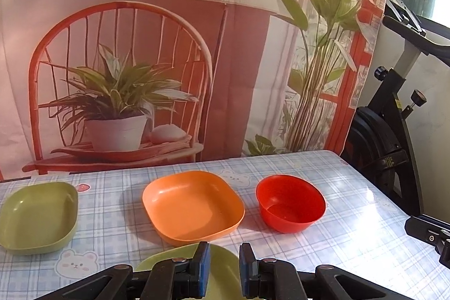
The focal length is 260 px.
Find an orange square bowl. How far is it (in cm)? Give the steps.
Location: (193, 206)
Edges: (148, 218), (239, 196)
Apparent size = sqrt((239 - 148)^2 + (218 - 196)^2) = 94 px
Real size ≈ 15.1 cm
Depth = focal length * real size / apparent size = 260 * 15.1 / 94 = 41.8 cm
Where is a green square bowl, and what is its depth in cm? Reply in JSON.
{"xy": [37, 217], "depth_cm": 36.1}
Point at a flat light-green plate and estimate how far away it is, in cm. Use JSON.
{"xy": [224, 294], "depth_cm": 32.1}
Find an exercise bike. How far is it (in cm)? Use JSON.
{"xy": [389, 131], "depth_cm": 76.0}
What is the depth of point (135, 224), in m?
0.397
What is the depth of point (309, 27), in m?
0.543
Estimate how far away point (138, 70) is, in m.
0.489
